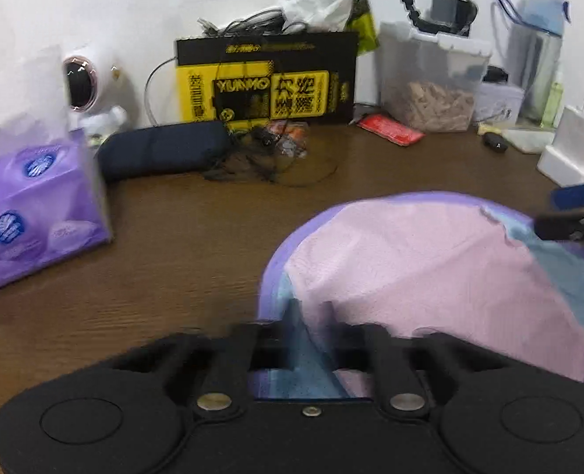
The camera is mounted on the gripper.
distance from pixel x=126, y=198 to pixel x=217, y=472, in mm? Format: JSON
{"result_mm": 270}
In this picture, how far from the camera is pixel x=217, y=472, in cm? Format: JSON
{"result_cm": 4}
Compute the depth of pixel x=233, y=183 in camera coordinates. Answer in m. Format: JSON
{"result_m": 0.28}
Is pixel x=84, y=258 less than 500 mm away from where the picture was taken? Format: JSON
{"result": true}
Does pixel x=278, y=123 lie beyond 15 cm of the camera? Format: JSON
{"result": true}
